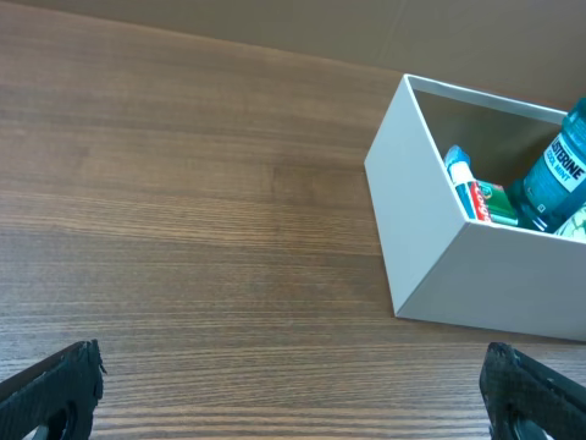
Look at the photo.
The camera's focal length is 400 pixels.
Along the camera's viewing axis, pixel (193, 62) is 49.4 cm out.
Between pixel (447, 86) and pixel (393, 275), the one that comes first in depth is pixel (393, 275).
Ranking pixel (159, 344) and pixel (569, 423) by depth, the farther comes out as pixel (159, 344).
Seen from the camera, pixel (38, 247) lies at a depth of 26.5 cm.
